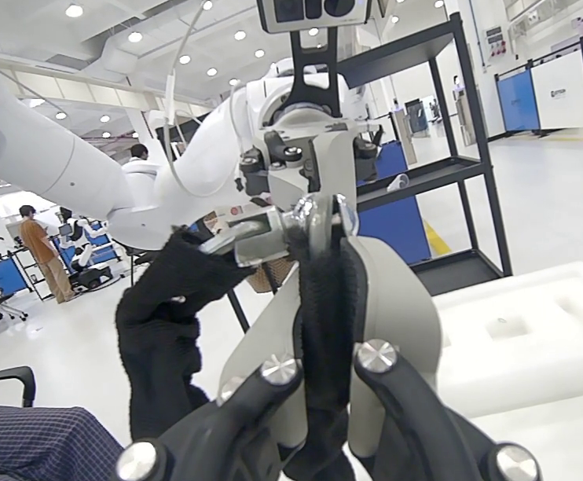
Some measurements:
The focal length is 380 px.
Is it more than 0.15 m from the camera to the spot at pixel column 516, row 378?
1. No 2. Yes
2.
Which one is deeper in the image, the spot at pixel column 341, row 264 or the spot at pixel column 397, row 29?
1. the spot at pixel column 341, row 264 2. the spot at pixel column 397, row 29
2.
Which is closest to the camera between the spot at pixel column 5, row 315 and the spot at pixel column 213, row 83?
1. the spot at pixel column 213, row 83 2. the spot at pixel column 5, row 315
2.
Please determine how far apart the spot at pixel column 397, row 29 and the spot at pixel column 5, row 315 are.
1. 12.22 m 2. 7.23 m 3. 4.27 m
2.
Depth to the spot at pixel column 90, row 130, please.
1. 6.76 m 2. 11.95 m 3. 21.11 m 4. 37.31 m
1.
Depth reading at the spot at pixel column 506, row 145?
1. 37.65 m 2. 19.17 m 3. 9.76 m 4. 4.97 m
4.
